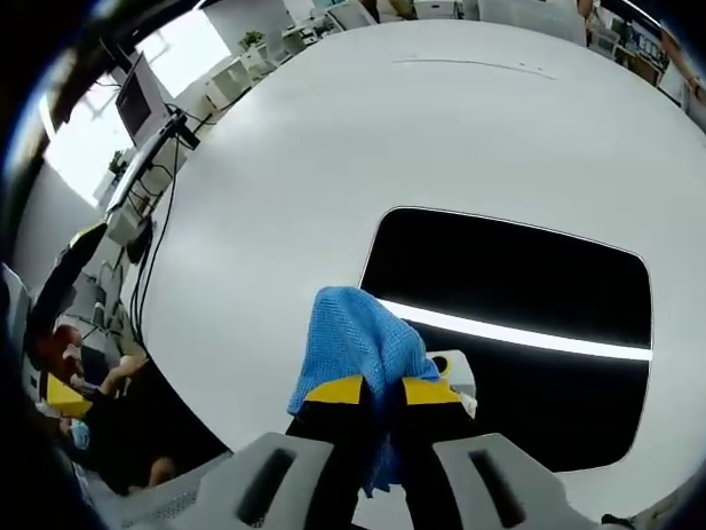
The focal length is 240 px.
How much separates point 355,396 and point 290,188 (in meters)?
0.21

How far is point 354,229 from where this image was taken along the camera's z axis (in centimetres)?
18.6

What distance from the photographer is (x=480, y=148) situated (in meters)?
0.18

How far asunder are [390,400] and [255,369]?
11.8 centimetres

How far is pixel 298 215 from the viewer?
0.21 m

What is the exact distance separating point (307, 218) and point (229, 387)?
0.16 metres

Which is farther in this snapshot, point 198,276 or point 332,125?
point 332,125

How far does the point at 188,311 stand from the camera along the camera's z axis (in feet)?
0.71

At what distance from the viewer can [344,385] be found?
94 mm

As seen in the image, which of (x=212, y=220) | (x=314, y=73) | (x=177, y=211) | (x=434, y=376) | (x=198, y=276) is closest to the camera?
(x=434, y=376)

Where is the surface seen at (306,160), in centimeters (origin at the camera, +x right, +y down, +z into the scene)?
(-5.3, -11.5, 24.6)

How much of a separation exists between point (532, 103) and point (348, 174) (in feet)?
0.88

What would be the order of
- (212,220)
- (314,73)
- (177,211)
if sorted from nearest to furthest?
1. (212,220)
2. (177,211)
3. (314,73)

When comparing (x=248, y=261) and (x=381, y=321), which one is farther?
(x=248, y=261)

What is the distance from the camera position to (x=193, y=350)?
7.62 inches

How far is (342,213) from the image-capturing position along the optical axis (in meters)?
0.20

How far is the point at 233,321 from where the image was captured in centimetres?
18.9

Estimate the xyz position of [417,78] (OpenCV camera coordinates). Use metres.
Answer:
(0.090, -0.282, 0.272)

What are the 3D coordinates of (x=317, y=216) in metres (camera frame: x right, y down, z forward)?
(-0.031, -0.042, 0.204)

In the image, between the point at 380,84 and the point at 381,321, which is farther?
the point at 380,84

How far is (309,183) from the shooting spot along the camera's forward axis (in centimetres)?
22.6

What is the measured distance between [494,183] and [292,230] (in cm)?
17.7

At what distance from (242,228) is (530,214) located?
0.27 metres
